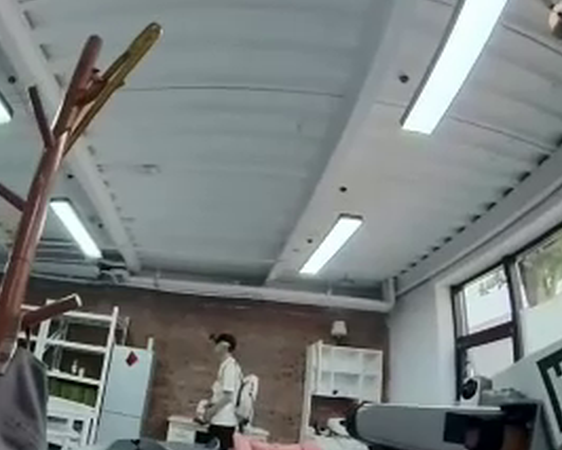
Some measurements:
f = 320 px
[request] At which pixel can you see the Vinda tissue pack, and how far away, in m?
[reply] can't see any Vinda tissue pack
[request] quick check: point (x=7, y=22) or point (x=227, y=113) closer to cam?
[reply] point (x=7, y=22)
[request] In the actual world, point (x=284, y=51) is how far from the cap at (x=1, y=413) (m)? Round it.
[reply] 2.1 meters
